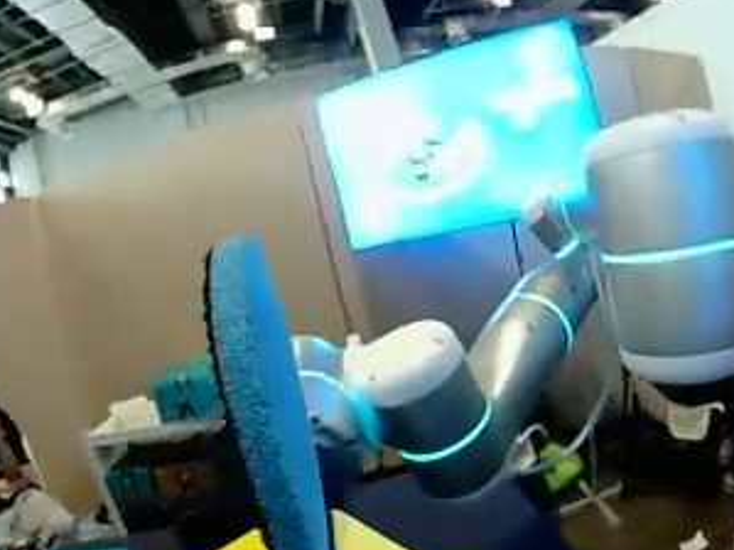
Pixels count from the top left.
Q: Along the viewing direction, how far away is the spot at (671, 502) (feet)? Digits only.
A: 5.5
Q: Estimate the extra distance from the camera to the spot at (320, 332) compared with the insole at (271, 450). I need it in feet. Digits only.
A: 7.4
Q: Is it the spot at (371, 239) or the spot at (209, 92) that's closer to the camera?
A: spot at (371, 239)
